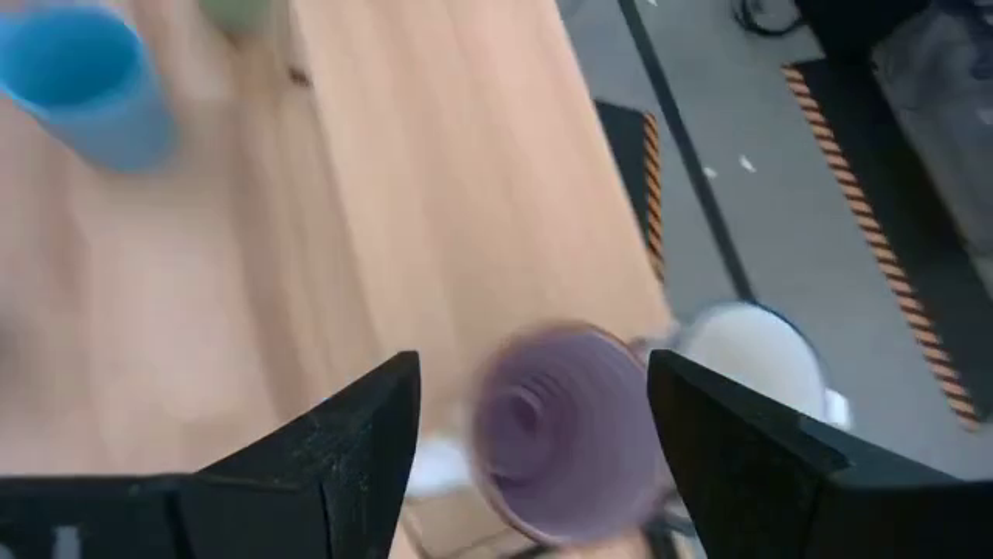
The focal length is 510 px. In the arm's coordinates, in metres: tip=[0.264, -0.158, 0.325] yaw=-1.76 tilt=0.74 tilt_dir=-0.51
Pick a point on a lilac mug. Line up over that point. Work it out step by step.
Lilac mug: at (562, 430)
Going straight down, the gripper lands at: (396, 436)
Offset right in the image ≈ 0.067 m
Offset up in the image ≈ -0.004 m
Image right, in the arm's axes = (cos(yaw), sin(yaw)) = (cos(-1.76), sin(-1.76)) = (-0.188, -0.982)
Image up, in the arm's axes = (-sin(yaw), cos(yaw)) = (0.982, -0.188)
Move = offset right × image right + offset up × image up = 0.067 × (-0.188, -0.982) + (-0.004) × (0.982, -0.188) = (-0.017, -0.065) m
Target = tip + move = (0.264, -0.158) + (-0.017, -0.065) = (0.247, -0.223) m
Distance to move = √((-0.017)² + (-0.065)²) = 0.067 m
Lined up before moving (within 0.02 m)? 0.067 ≥ 0.02, so no
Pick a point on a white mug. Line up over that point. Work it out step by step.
White mug: at (762, 361)
Going straight down, the gripper lands at: (396, 436)
Offset right in the image ≈ 0.144 m
Offset up in the image ≈ 0.025 m
Image right, in the arm's axes = (cos(yaw), sin(yaw)) = (cos(-1.76), sin(-1.76)) = (-0.188, -0.982)
Image up, in the arm's axes = (-sin(yaw), cos(yaw)) = (0.982, -0.188)
Move = offset right × image right + offset up × image up = 0.144 × (-0.188, -0.982) + 0.025 × (0.982, -0.188) = (-0.003, -0.146) m
Target = tip + move = (0.264, -0.158) + (-0.003, -0.146) = (0.261, -0.304) m
Distance to move = √((-0.003)² + (-0.146)²) = 0.146 m
Lined up before moving (within 0.02 m)? 0.146 ≥ 0.02, so no
